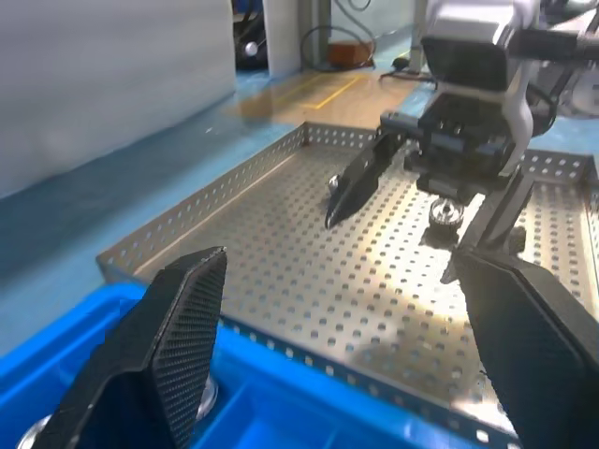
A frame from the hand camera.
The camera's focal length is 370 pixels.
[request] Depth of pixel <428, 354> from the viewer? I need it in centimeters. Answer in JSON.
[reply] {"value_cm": 26.0}
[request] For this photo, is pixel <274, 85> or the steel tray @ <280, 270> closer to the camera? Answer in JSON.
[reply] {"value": "steel tray @ <280, 270>"}
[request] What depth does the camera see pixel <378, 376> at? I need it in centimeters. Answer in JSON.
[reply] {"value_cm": 21.1}
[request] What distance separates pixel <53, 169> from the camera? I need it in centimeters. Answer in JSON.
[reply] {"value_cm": 55.6}
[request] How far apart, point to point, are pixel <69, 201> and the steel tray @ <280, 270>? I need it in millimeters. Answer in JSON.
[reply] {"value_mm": 341}
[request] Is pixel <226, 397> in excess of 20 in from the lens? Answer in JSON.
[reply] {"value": false}
